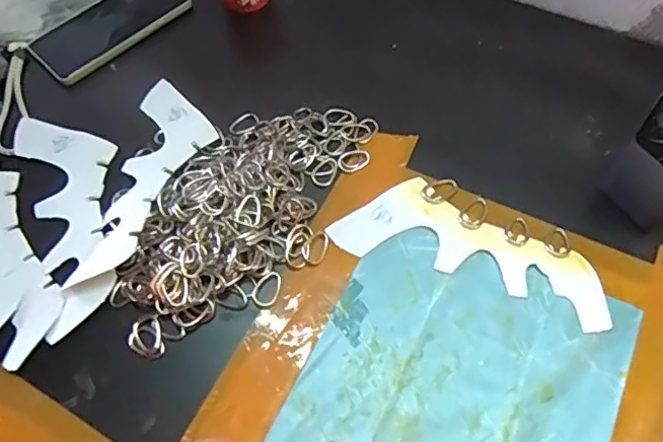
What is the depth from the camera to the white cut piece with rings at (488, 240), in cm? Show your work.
Edge pixels: (327, 227), (611, 320)
Real span across the view ≈ 24.2 cm
Span in pixels = sqrt((611 - 327)^2 + (320 - 227)^2) = 299 px
Focal length ≈ 570 px
Depth = focal length * real span / span in pixels = 570 * 24.2 / 299 = 46.1 cm
